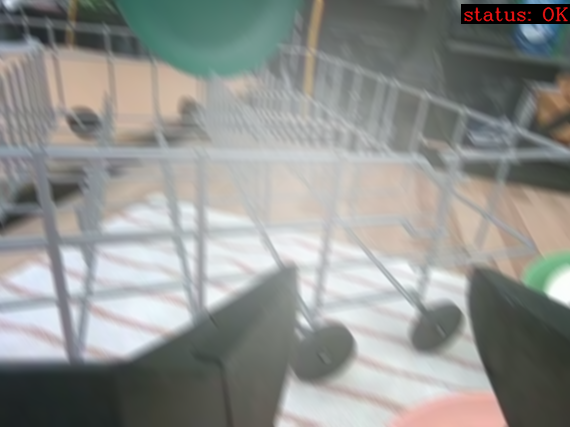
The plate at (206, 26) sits 0.406 metres from the camera.
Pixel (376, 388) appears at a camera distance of 0.264 metres.
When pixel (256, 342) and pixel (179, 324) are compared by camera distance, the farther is pixel (179, 324).
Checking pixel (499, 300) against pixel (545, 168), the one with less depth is pixel (499, 300).
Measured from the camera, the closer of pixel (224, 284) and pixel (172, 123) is pixel (224, 284).
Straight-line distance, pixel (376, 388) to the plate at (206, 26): 0.354 metres.
